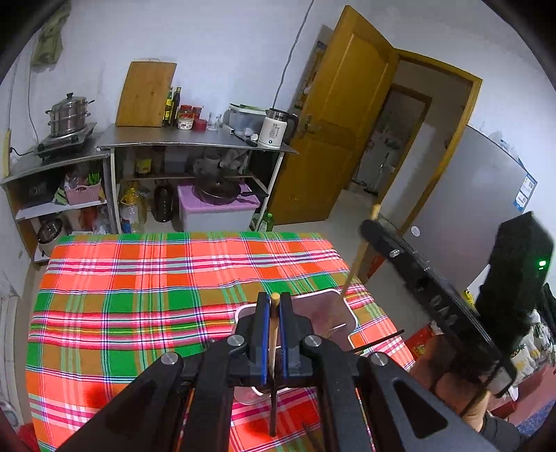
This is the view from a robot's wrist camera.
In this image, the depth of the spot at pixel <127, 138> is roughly 79.2 cm.
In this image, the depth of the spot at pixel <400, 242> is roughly 14.2 cm.
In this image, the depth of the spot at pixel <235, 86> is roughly 118.8 cm.
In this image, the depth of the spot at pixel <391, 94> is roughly 239.6 cm.
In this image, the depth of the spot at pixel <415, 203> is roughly 238.3 cm.
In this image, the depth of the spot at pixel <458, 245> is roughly 77.9 cm.
